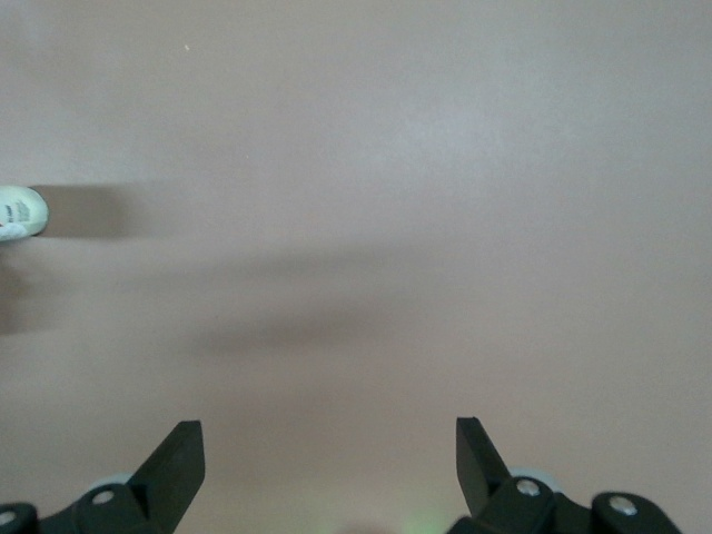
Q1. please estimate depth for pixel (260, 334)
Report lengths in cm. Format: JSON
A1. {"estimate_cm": 63.7}

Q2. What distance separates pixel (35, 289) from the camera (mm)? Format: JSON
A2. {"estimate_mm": 644}

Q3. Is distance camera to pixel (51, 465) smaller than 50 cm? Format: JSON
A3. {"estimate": false}

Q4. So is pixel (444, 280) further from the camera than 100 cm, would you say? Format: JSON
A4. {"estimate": false}

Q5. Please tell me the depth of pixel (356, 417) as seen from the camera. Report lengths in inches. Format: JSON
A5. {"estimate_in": 25.7}

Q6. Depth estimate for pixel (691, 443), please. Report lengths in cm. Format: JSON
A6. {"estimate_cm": 62.9}

